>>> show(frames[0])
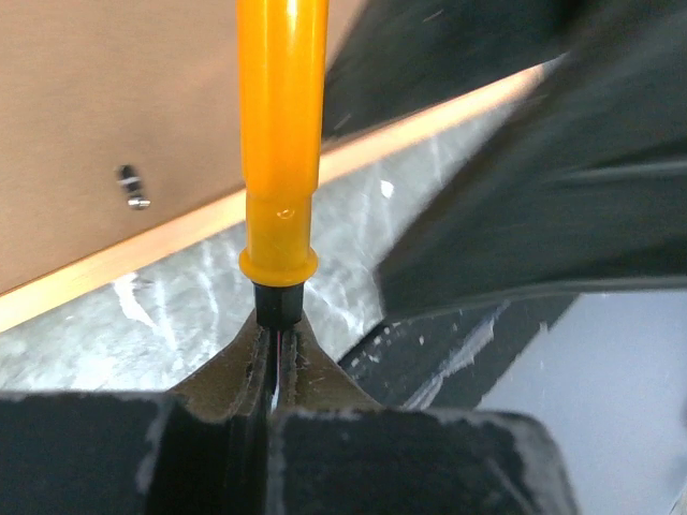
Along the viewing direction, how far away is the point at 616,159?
The point at 616,159 appears at a camera distance of 6.7 cm.
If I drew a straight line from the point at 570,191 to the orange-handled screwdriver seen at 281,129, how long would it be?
A straight line from the point at 570,191 to the orange-handled screwdriver seen at 281,129 would be 4.8 cm long.
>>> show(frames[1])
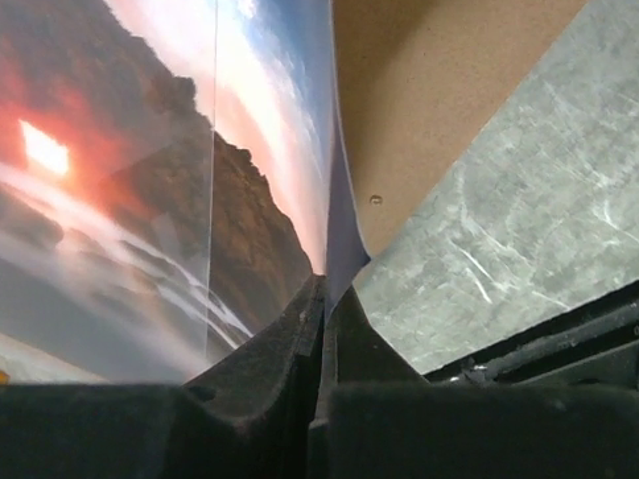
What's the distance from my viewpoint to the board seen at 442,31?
The scene depth at the board seen at 442,31 is 15.8 cm.
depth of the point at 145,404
Along the camera's viewing axis, the point at 145,404 is 3.4 cm out.
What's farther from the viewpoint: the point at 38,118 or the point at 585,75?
Comparing the point at 585,75 and the point at 38,118, the more distant object is the point at 38,118.
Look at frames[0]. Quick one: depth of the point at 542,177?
The point at 542,177 sits 6.8 cm from the camera.
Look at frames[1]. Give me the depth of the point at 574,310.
The point at 574,310 has a depth from the camera of 23.7 cm.
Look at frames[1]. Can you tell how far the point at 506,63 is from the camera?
The z-distance from the camera to the point at 506,63 is 16.0 cm.
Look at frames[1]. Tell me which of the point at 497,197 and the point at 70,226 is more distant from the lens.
Between the point at 70,226 and the point at 497,197, the one that lies farther from the camera is the point at 70,226.
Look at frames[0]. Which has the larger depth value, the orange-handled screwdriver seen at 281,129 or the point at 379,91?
Of the orange-handled screwdriver seen at 281,129 and the point at 379,91, the more distant from the viewpoint is the point at 379,91.
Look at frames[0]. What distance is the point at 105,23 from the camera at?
The point at 105,23 appears at a camera distance of 20.6 cm.
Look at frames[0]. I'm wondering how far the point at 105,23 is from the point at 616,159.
Measured in 3D, the distance from the point at 616,159 to the point at 105,23 is 22.4 cm.
